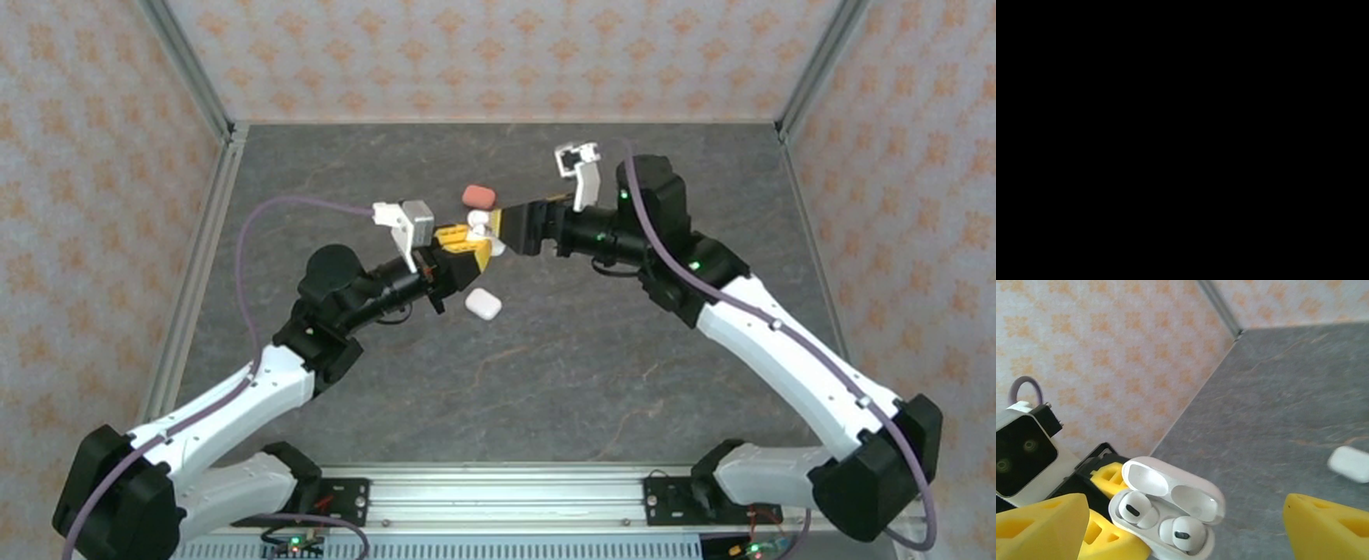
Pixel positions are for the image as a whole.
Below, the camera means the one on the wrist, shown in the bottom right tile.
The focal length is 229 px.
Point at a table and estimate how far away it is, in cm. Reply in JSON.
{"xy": [1287, 397], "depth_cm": 50.5}
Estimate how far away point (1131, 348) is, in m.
0.681
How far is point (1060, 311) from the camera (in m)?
0.569
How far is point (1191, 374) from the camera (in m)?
0.810
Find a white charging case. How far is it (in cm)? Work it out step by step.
Location: (1165, 514)
Edges: (1150, 548), (1183, 470)
Size in the image = √((1183 - 1150)² + (548 - 470)²) = 85 px
Actual size ≈ 4.4 cm
Distance = focal length × actual size / size in the image = 229 × 4.4 / 85 = 11.9 cm
